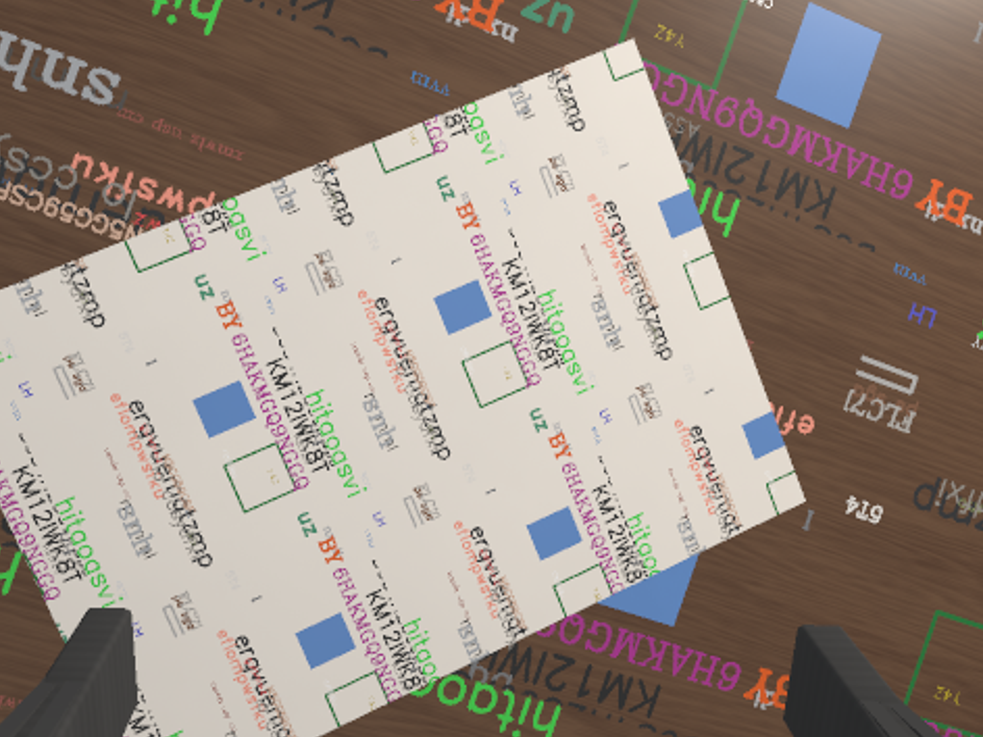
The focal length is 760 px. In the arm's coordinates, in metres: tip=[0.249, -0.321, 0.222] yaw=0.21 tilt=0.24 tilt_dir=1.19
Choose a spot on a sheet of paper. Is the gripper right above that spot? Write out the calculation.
Sheet of paper: at (373, 415)
Spot straight below the gripper: (373, 423)
Error right in the picture ≈ 0.000 m
Error up in the picture ≈ 0.004 m
Picture right, in the arm's axes = (cos(yaw), sin(yaw)) = (cos(0.21), sin(0.21)) = (0.978, 0.208)
Picture up, in the arm's axes = (-sin(yaw), cos(yaw)) = (-0.208, 0.978)
Move = error right × picture right + error up × picture up = 0.000 × (0.978, 0.208) + 0.004 × (-0.208, 0.978) = (-0.001, 0.004) m
Target = tip + move = (0.249, -0.321) + (-0.001, 0.004) = (0.248, -0.317) m
Length of the move = √((-0.001)² + 0.004²) = 0.004 m
Lined up (within 0.02 m)? 0.004 < 0.02, so yes
